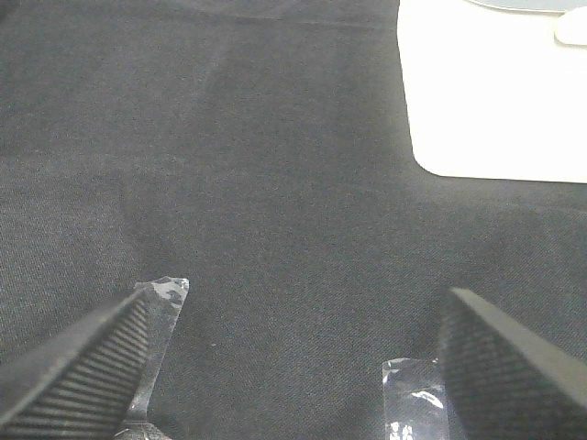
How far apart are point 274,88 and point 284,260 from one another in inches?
9.56

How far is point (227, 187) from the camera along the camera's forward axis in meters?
0.460

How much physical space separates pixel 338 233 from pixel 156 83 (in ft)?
0.993

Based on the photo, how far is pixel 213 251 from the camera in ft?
1.354

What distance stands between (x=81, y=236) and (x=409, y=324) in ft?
0.980

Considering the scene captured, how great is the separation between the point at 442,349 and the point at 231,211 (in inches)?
13.29

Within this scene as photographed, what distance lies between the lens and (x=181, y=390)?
33.8 centimetres

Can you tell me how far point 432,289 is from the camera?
39.1cm

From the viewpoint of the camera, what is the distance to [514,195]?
17.97 inches

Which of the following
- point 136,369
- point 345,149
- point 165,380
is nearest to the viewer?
point 136,369

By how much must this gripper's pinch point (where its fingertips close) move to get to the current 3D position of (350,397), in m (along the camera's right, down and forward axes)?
(0.041, 0.109, 0.215)

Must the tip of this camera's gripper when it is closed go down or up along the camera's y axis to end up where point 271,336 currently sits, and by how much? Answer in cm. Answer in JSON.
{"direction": "down", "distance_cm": 7.4}

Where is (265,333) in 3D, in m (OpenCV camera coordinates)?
(-0.022, 0.103, 0.366)

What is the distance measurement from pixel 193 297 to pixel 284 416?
0.121 m

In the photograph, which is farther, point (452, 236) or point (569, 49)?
point (569, 49)

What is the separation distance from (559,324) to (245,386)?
0.253 meters

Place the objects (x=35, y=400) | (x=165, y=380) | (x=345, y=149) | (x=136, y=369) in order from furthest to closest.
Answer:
(x=345, y=149)
(x=165, y=380)
(x=136, y=369)
(x=35, y=400)

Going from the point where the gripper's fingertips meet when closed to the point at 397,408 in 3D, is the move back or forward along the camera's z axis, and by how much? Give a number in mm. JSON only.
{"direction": "forward", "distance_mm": 211}

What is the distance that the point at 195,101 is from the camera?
542mm

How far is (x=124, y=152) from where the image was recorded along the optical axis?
48.8 cm

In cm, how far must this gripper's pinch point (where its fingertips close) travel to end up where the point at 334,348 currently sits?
25.3

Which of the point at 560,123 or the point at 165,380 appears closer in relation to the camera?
the point at 165,380

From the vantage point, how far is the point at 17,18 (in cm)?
64.8

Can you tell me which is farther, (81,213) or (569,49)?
(569,49)

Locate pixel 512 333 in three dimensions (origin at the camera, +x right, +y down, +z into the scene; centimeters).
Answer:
(4.4, 2.6, 9.3)

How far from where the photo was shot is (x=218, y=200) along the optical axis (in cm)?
44.9

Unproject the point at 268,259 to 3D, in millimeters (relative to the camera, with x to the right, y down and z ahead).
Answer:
(-23, 50, 408)
